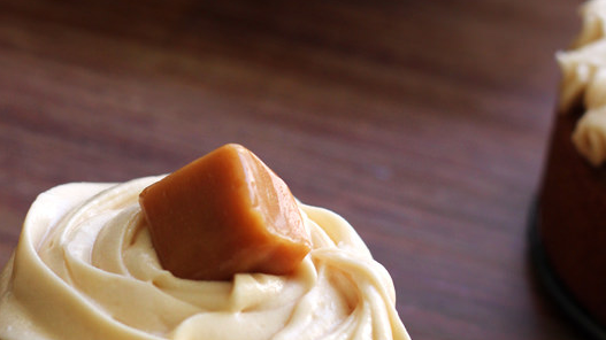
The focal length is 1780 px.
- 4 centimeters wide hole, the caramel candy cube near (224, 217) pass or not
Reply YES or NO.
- YES
